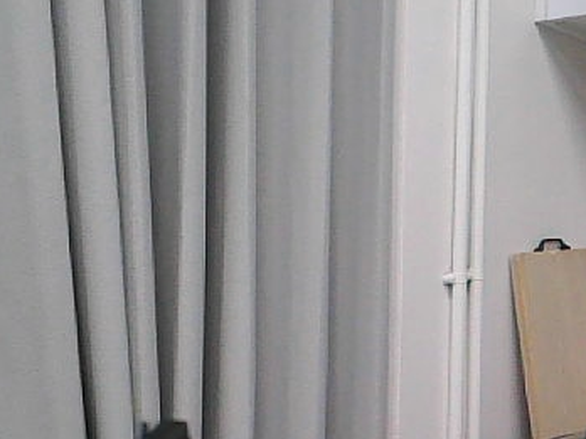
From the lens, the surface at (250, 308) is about 89.4 centimeters away.
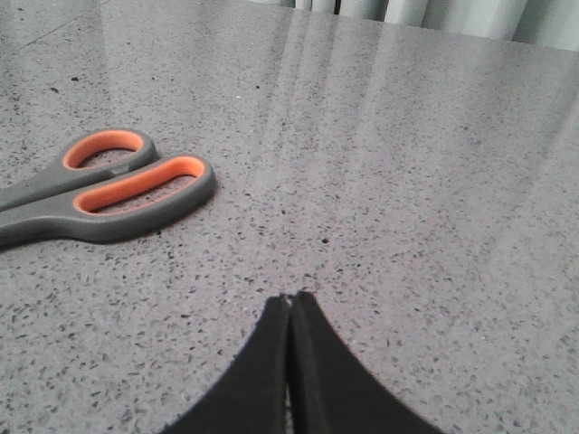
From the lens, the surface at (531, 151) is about 30.7 centimeters away.
